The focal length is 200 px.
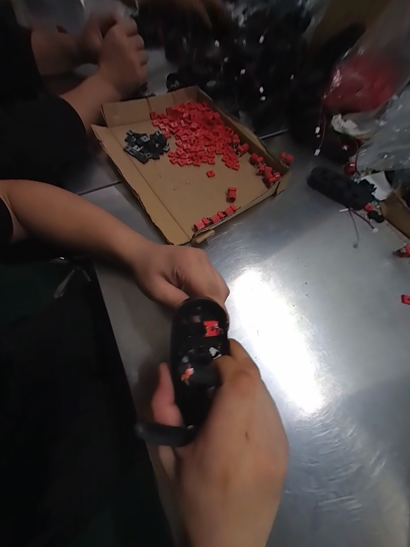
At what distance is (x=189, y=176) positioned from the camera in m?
0.375

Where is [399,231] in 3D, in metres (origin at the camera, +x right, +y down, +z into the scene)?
(0.347, -0.075, 0.350)

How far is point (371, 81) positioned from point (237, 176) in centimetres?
33.5

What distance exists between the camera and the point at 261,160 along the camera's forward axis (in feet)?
1.267

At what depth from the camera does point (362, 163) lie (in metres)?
0.393

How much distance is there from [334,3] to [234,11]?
324mm

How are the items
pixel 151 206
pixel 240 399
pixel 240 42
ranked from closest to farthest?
1. pixel 240 399
2. pixel 151 206
3. pixel 240 42

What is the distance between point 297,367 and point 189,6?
895mm

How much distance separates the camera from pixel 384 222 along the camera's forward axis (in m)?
0.361

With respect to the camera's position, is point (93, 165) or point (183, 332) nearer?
point (183, 332)

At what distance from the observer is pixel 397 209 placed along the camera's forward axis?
1.141 feet

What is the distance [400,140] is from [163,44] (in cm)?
68.5

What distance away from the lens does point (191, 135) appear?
414mm

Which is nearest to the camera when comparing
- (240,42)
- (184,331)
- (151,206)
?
(184,331)

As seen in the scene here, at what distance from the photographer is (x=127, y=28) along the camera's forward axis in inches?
14.42

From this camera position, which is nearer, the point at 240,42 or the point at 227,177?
the point at 227,177

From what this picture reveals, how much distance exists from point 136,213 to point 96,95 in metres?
0.272

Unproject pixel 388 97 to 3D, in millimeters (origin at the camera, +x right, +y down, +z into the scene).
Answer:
(375, -360, 403)

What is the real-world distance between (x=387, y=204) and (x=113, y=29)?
0.604 metres

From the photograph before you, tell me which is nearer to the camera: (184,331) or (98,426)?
(184,331)

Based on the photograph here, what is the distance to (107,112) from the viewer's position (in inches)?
15.61

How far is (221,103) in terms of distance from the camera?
0.441 m

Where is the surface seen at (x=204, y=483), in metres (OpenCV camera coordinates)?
(0.000, 0.124, 0.116)
